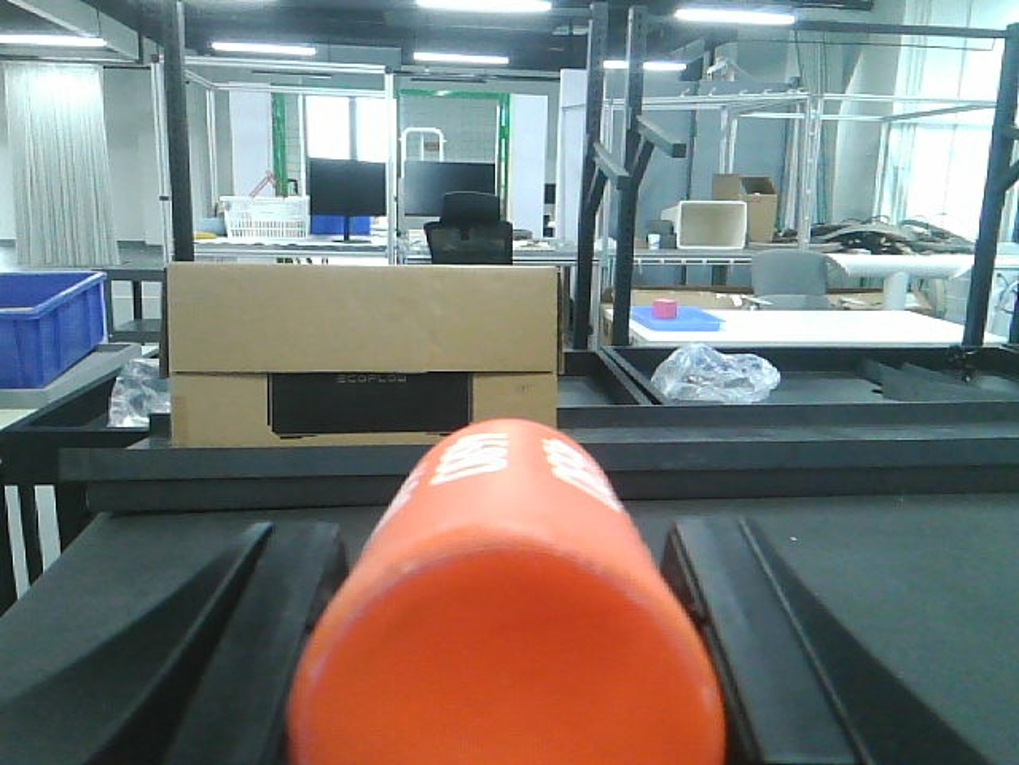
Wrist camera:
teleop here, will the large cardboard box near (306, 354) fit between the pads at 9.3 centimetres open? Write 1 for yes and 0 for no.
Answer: 0
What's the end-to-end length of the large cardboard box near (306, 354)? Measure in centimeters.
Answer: 44.2 centimetres
